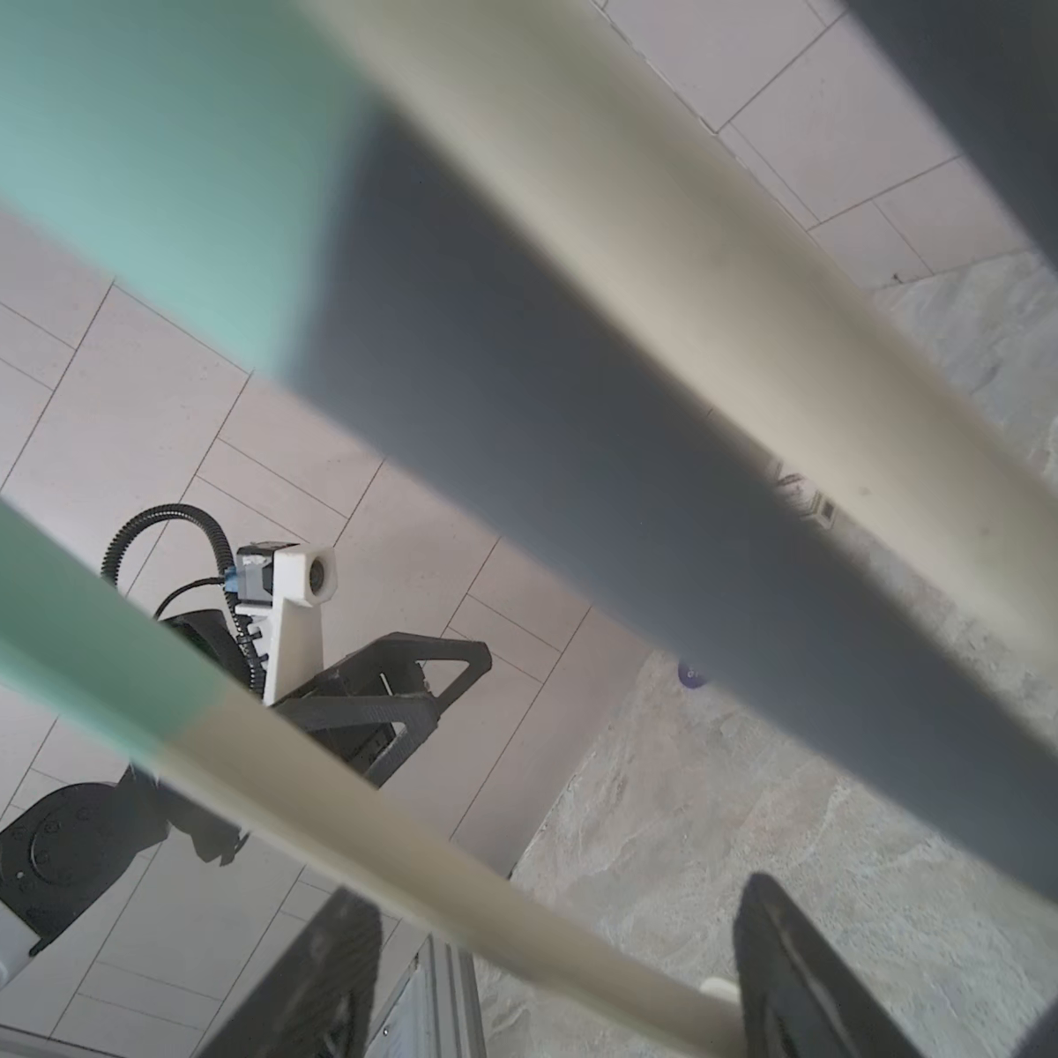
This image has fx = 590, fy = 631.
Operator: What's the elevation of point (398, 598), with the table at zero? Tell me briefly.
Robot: Measured up from the table, point (398, 598) is at 22.8 cm.
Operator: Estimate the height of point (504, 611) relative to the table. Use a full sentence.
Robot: Relative to the table, the height of point (504, 611) is 12.6 cm.
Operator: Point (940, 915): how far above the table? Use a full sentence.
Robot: Relative to the table, the height of point (940, 915) is 0.0 cm.
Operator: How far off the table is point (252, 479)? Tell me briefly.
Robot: Point (252, 479) is 39.5 cm above the table.
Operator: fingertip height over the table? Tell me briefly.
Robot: The tool tip's height over the table is 24.7 cm.
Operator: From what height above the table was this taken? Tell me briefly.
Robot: The lens's height over the table is 30.2 cm.
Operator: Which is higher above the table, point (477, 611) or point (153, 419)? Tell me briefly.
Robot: Of point (477, 611) and point (153, 419), point (153, 419) is higher.
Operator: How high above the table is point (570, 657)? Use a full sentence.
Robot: Relative to the table, the height of point (570, 657) is 3.3 cm.
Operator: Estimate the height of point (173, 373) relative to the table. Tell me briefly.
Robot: Measured up from the table, point (173, 373) is at 49.0 cm.
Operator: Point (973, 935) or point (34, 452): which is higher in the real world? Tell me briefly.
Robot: The one that's higher is point (34, 452).
